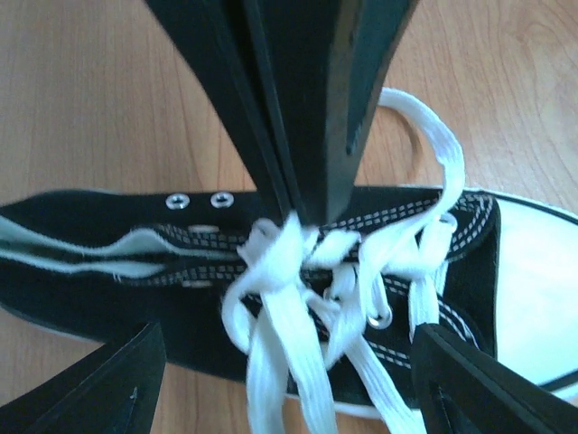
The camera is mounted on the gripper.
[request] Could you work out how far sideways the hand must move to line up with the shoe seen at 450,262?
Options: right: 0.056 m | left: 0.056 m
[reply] right: 0.056 m
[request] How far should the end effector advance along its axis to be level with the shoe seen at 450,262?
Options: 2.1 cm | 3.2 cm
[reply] 3.2 cm
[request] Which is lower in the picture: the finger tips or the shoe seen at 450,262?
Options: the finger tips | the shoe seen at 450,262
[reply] the finger tips
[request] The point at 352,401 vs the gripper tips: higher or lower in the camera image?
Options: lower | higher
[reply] lower
